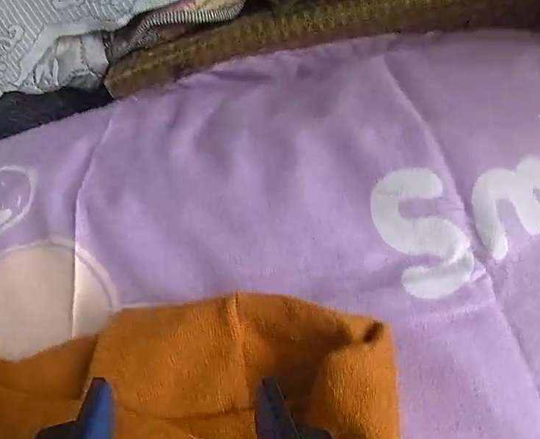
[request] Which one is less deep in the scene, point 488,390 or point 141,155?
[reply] point 488,390
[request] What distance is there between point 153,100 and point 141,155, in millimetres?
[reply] 100 mm
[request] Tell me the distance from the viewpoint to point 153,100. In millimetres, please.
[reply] 392 mm
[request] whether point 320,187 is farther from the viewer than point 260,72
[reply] no
